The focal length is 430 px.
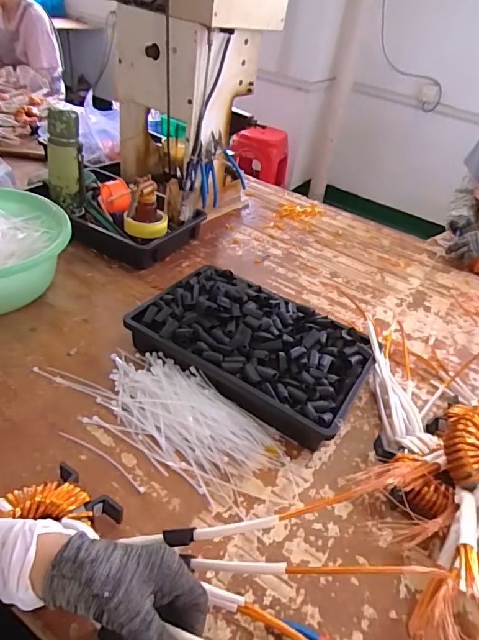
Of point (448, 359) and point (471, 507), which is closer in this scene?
point (471, 507)

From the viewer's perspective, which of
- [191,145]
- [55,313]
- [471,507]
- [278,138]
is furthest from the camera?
[278,138]

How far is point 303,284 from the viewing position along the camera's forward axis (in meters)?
0.955

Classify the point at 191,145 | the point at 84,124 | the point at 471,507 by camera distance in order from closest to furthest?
the point at 471,507, the point at 191,145, the point at 84,124

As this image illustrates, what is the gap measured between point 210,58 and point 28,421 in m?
0.760

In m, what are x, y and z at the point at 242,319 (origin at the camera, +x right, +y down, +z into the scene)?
(0.004, -0.001, 0.695)

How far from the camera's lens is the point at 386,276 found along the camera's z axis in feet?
3.379

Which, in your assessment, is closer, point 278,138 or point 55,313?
point 55,313

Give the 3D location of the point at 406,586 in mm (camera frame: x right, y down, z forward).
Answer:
(187, 298, 487)

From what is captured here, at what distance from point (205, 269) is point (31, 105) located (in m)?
0.970

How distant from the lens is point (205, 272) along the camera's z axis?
80.3cm

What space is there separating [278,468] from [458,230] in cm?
94.8

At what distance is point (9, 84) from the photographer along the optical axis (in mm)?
1651

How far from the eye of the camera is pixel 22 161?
1.205 m

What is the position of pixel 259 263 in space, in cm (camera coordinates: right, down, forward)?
(4.5, -13.1, 100.3)

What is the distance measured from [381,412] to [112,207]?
2.377 feet

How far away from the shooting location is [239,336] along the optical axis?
2.177 feet

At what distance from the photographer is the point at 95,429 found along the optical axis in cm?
59.0

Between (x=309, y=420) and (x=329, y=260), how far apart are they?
568 millimetres

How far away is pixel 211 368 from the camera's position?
625 mm

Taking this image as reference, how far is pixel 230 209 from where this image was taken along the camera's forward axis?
46.81 inches

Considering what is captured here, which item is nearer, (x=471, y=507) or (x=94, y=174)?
(x=471, y=507)

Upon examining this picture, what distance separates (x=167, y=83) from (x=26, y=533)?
941mm
